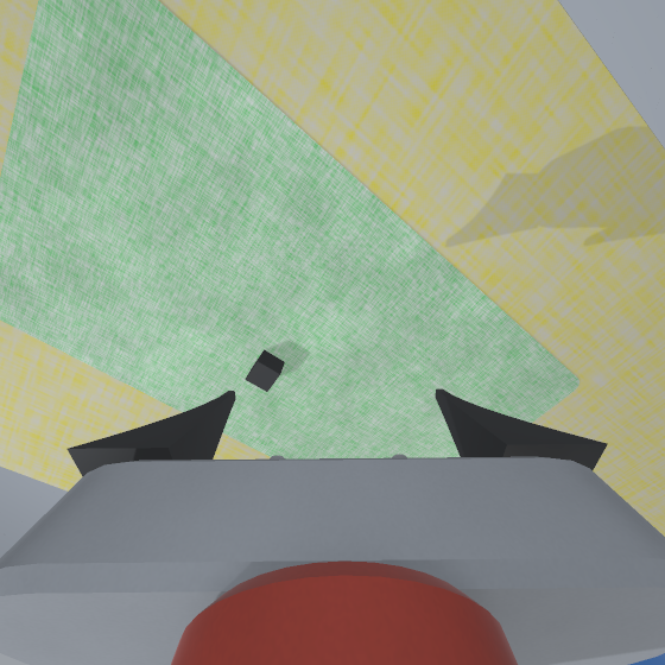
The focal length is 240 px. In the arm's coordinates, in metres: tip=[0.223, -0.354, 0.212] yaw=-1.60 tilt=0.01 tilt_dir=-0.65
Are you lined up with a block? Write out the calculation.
Block: at (265, 371)
Going straight down, the gripper lands at: (332, 318)
Gap right in the picture ≈ -0.063 m
Gap up in the picture ≈ -0.044 m
Picture right, in the arm's axes = (cos(yaw), sin(yaw)) = (cos(-1.60), sin(-1.60)) = (-0.029, -1.000)
Picture up, in the arm's axes = (-sin(yaw), cos(yaw)) = (1.000, -0.029)
Move = gap right × picture right + gap up × picture up = -0.063 × (-0.029, -1.000) + (-0.044) × (1.000, -0.029) = (-0.042, 0.064) m
Target = tip + move = (0.223, -0.354) + (-0.042, 0.064) = (0.181, -0.290) m
Distance to move = √((-0.042)² + 0.064²) = 0.077 m
Lined up (within 0.02 m)? 0.077 ≥ 0.02, so no
